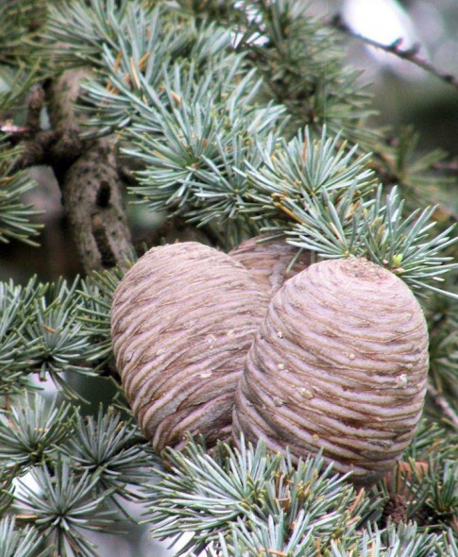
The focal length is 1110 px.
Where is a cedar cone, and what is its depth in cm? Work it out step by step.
Pixel: (337, 369)
Edge pixels: (314, 452), (365, 260)
Apparent size = sqrt((365 - 314)^2 + (452 - 260)^2) = 199 px
Actual size ≈ 7.0 cm
Distance from the camera = focal length * actual size / apparent size = 1110 * 7.0 / 199 = 39.0 cm
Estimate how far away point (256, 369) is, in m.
0.40
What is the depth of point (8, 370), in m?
0.46
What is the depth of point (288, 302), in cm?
39.7
